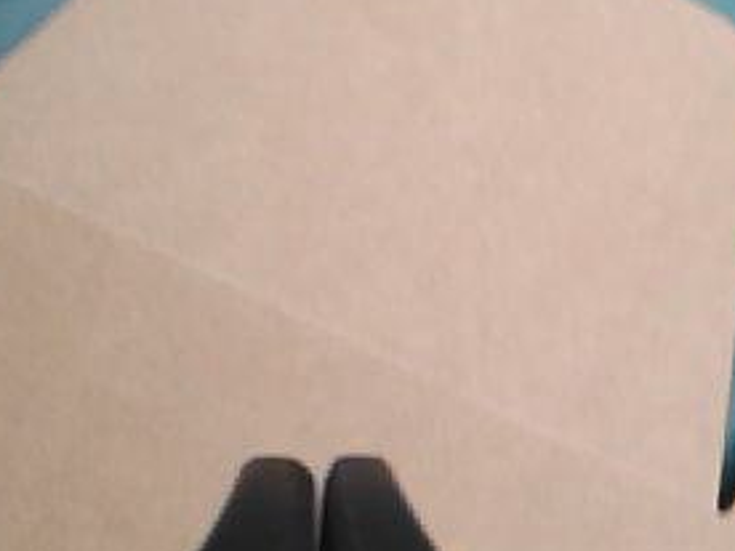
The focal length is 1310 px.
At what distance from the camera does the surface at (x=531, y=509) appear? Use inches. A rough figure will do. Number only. 11
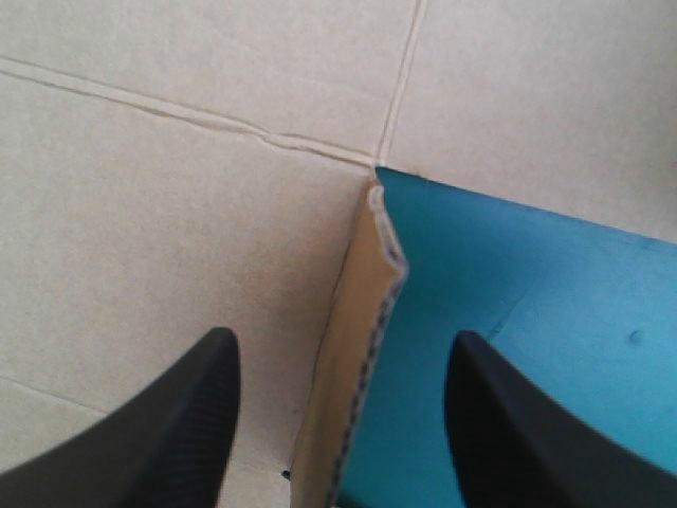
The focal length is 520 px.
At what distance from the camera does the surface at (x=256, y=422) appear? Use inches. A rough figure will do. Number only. 7
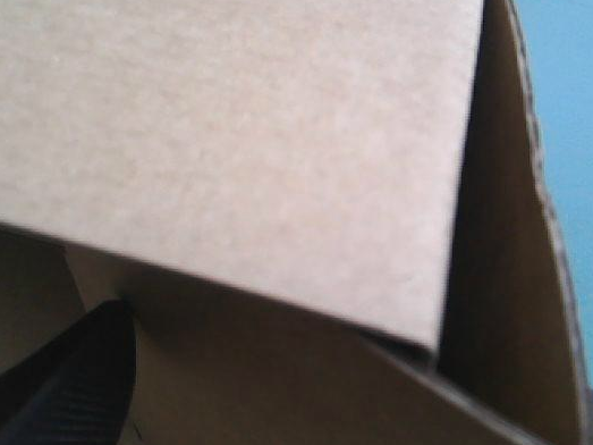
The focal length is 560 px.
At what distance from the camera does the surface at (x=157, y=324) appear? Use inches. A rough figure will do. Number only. 5
